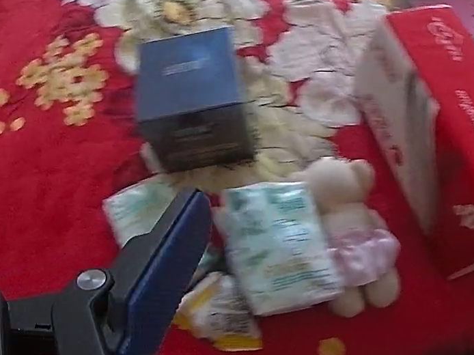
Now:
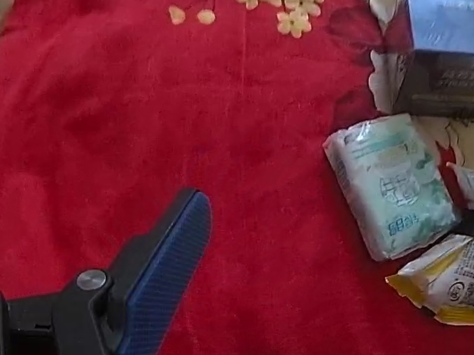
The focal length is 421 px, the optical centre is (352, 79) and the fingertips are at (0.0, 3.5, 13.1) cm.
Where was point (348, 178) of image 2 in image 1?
[116, 236]
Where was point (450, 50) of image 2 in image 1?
[167, 115]
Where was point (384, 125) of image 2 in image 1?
[140, 187]
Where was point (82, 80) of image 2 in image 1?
out of view
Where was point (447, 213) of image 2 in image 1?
[205, 253]
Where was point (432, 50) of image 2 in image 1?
[151, 119]
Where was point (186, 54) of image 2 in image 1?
[5, 159]
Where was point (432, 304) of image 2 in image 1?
[205, 334]
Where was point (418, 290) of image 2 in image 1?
[190, 323]
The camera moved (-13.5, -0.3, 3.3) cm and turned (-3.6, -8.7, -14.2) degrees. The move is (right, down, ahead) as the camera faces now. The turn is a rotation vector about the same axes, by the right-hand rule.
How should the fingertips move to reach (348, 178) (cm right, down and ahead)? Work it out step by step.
Match in image 1: (116, 236)
Lens distortion: too large to triangulate
Estimated depth ≈ 22.8 cm
Right of the camera ≈ -0.3 cm
Down from the camera ≈ 5.5 cm
Offset = (right, down, depth) - fingertips = (-0.3, 5.5, 22.8) - (0.0, 3.5, 13.1) = (-0.3, 2.0, 9.7) cm
Between the fingers? no
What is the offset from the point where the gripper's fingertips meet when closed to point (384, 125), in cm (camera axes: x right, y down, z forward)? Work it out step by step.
Match in image 1: (140, 187)
Lens distortion: too large to triangulate
Estimated depth ≈ 24.6 cm
Right of the camera = (x - centre x) · depth / focal length = (384 - 352) · 24.6 / 421 = 1.9 cm
Down from the camera = (y - centre y) · depth / focal length = (125 - 79) · 24.6 / 421 = 2.7 cm
Offset = (right, down, depth) - fingertips = (1.9, 2.7, 24.6) - (0.0, 3.5, 13.1) = (1.9, -0.8, 11.5) cm
Between the fingers? no
